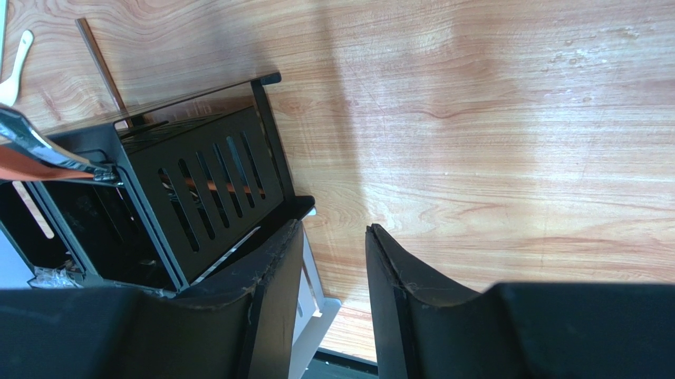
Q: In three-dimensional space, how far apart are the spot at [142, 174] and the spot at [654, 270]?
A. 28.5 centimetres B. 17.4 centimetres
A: A
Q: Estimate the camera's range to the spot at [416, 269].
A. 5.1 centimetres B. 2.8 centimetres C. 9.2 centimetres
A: C
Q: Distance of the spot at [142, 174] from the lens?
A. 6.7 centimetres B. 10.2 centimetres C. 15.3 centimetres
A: C
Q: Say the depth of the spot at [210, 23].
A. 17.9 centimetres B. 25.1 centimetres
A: B
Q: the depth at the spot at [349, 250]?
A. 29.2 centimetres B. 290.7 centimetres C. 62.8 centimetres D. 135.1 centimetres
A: A
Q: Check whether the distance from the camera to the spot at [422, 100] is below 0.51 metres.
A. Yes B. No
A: A
